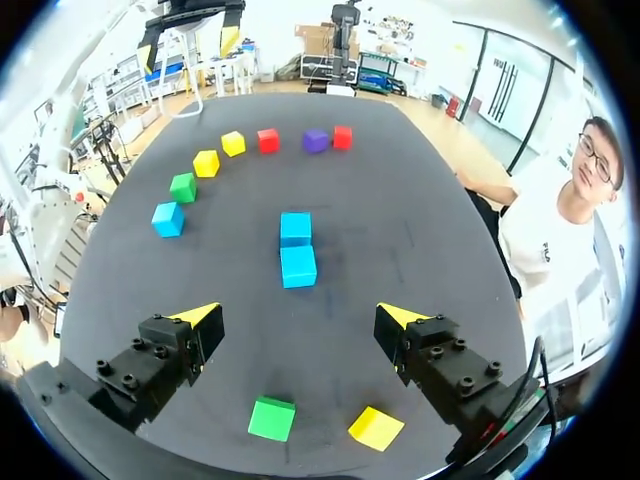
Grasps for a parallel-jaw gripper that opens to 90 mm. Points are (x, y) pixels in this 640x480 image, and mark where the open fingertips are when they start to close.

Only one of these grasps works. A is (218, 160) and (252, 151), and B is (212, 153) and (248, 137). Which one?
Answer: B

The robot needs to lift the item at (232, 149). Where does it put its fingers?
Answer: [[217, 150], [249, 143]]

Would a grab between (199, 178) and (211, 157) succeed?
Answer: Yes

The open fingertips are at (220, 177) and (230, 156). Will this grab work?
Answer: No

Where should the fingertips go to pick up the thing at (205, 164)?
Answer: [[193, 168], [223, 167]]

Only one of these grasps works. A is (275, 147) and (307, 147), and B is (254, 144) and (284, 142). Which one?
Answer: B

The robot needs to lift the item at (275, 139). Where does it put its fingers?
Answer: [[253, 146], [283, 141]]

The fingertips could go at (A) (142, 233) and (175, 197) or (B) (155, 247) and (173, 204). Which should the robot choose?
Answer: B

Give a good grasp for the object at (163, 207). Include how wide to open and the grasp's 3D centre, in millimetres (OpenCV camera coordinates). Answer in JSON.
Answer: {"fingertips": [[157, 239], [186, 210]], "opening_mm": 55, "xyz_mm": [-170, -10, 229]}

